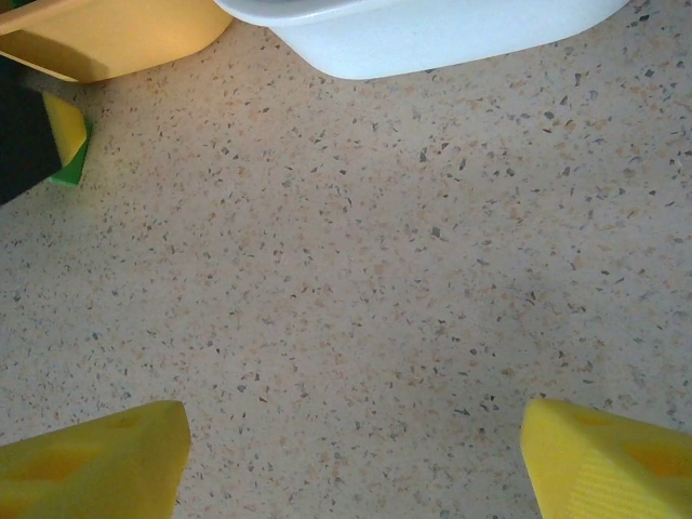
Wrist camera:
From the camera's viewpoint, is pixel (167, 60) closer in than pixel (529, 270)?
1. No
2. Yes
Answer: 1. No
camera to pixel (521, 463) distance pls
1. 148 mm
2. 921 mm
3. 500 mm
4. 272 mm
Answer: 1. 148 mm
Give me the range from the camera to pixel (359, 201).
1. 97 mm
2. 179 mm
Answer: 2. 179 mm
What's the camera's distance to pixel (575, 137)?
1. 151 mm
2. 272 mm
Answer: 1. 151 mm
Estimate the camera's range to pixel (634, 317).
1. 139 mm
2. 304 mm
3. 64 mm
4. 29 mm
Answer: 1. 139 mm
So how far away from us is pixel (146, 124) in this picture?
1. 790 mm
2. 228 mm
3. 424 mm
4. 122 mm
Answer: 2. 228 mm
